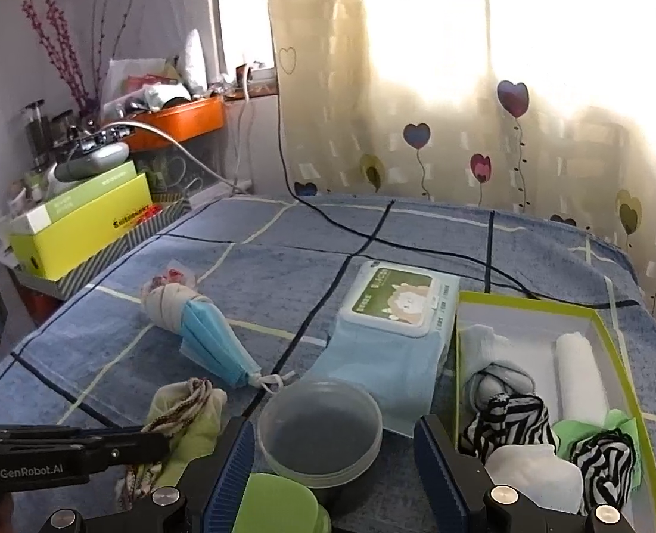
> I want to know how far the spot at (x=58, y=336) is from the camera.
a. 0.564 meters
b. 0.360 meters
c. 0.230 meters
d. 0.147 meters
b.
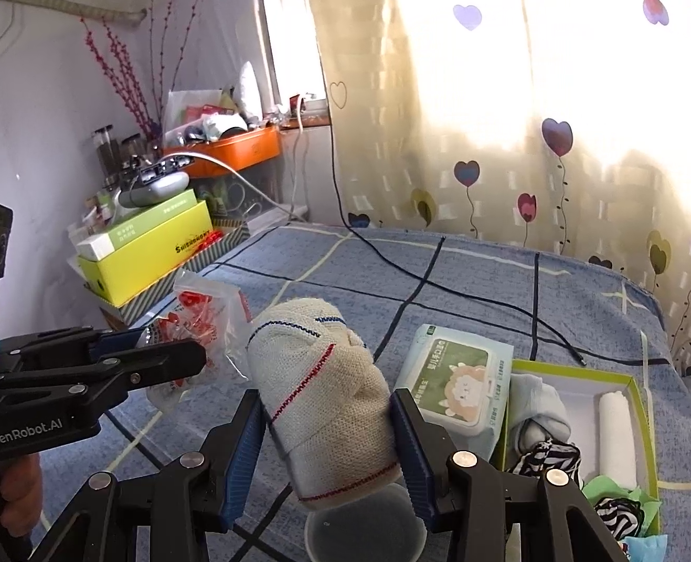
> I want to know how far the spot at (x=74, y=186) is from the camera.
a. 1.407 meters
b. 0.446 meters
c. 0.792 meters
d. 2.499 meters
c.
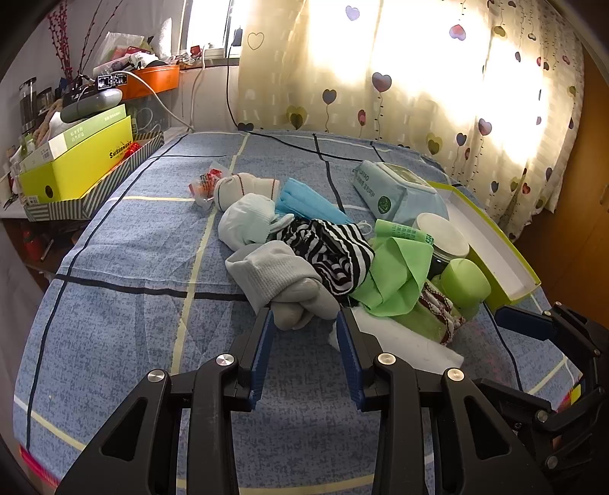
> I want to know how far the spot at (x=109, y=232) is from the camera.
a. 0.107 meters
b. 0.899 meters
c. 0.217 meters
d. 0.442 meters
c.
